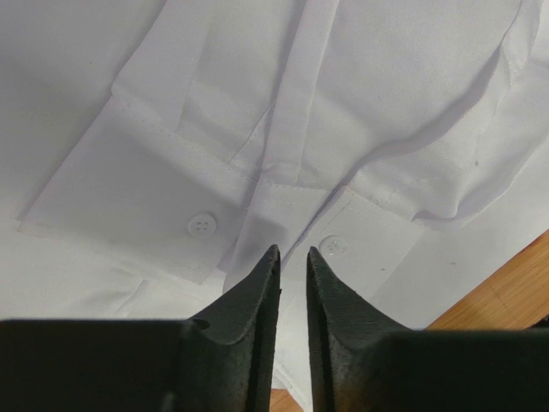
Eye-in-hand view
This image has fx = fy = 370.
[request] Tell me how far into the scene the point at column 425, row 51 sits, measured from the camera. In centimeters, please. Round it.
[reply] 14
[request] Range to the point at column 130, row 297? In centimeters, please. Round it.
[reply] 18
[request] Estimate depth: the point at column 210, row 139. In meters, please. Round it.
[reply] 0.14
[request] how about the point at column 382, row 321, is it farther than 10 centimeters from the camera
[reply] No
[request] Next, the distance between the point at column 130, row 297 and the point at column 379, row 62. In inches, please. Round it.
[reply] 6
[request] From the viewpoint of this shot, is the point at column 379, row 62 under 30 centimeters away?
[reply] Yes
